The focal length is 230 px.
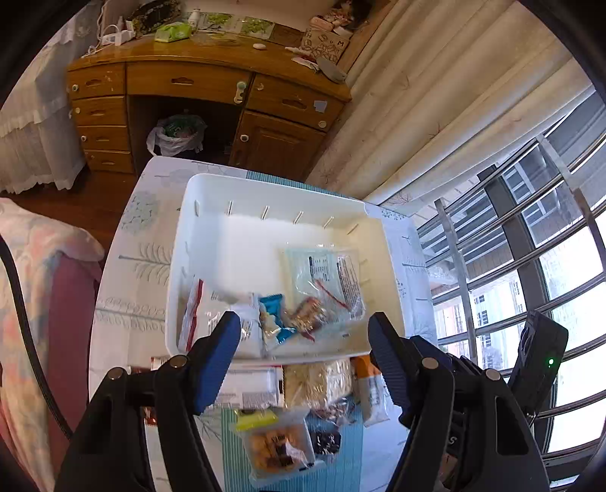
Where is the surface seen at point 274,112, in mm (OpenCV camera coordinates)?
(-96, -521, 726)

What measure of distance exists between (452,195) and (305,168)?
0.632 metres

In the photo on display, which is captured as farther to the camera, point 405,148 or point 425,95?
point 405,148

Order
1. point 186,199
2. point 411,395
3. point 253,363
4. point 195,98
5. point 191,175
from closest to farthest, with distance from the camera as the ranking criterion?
point 411,395 < point 253,363 < point 186,199 < point 191,175 < point 195,98

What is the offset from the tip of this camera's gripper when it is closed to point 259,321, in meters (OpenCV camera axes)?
(-0.053, 0.049, 0.158)

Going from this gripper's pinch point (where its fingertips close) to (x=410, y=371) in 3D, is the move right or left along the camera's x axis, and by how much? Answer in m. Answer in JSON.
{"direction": "right", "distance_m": 0.040}

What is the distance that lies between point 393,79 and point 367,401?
767 millimetres

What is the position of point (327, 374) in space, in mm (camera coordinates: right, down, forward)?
(33, 149, 268)

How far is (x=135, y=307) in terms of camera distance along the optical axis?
26.4 centimetres

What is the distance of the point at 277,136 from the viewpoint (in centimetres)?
82.5

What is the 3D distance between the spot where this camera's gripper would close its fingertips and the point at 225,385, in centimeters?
17.1

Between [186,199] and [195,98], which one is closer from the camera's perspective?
[186,199]

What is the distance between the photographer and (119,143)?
726 mm

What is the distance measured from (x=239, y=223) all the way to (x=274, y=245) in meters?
0.071

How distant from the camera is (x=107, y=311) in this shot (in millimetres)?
242

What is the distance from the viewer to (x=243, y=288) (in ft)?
1.111

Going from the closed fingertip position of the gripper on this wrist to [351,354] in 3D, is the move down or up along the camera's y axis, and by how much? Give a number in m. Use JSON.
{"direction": "down", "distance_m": 0.086}

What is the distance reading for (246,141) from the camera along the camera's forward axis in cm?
84.2

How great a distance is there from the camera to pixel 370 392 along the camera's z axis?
0.307m

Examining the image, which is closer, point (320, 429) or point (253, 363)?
point (253, 363)

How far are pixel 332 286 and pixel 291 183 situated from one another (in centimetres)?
23.8

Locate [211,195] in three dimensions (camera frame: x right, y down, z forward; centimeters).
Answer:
(-13.8, -9.4, 32.9)

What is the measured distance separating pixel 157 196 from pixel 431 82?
0.560 m

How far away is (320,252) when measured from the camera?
1.246 feet

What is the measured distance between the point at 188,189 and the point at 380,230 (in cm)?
31.0

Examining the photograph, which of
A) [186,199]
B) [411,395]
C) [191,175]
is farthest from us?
[191,175]

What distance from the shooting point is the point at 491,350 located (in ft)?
1.243
